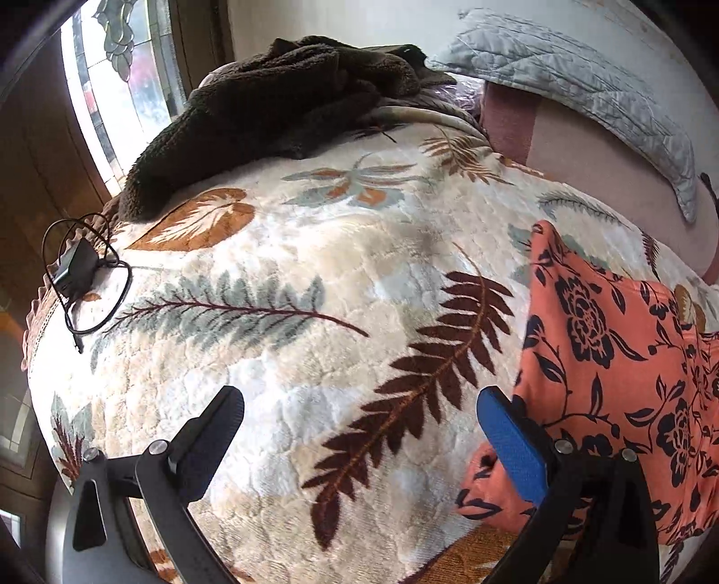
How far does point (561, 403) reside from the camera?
13.4 cm

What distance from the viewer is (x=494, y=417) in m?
0.09

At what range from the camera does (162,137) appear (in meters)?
0.23

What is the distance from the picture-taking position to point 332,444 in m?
0.14

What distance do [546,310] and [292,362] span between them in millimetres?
174

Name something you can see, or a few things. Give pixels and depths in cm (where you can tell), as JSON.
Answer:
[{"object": "crumpled throw", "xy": [278, 103], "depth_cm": 29.7}, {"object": "leaf-print blanket", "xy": [315, 270], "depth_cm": 20.3}, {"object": "pillow", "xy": [583, 85]}, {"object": "garment", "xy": [620, 372]}]

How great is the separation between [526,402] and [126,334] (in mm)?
301

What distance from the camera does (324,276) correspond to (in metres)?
0.20

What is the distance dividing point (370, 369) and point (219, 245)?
0.18 m

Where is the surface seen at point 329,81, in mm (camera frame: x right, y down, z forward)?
(-46, -357, 321)

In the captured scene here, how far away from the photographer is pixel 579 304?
17.0 cm

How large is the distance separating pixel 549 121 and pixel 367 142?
35.8cm

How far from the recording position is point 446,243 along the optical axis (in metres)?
0.23

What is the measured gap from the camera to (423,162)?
12.22 inches

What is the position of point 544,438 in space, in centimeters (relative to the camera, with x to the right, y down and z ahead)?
(6.0, 4.2, 6.6)

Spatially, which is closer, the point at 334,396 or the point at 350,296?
the point at 334,396

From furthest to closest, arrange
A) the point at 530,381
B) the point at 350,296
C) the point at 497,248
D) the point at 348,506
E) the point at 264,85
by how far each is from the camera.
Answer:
1. the point at 264,85
2. the point at 497,248
3. the point at 350,296
4. the point at 530,381
5. the point at 348,506
